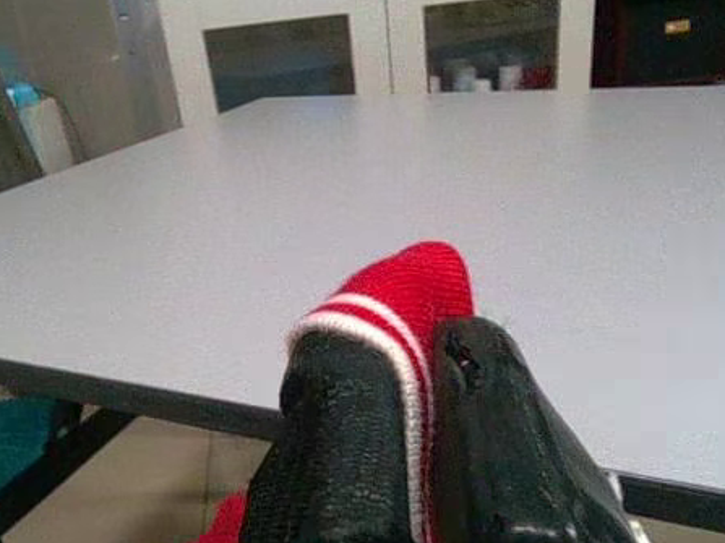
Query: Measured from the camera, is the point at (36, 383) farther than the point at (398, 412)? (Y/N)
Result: Y
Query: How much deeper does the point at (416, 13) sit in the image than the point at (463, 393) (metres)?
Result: 1.124 m
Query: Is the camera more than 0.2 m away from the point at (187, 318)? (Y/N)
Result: Y
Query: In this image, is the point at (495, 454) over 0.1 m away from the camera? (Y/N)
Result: N
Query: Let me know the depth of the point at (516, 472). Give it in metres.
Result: 0.062 m
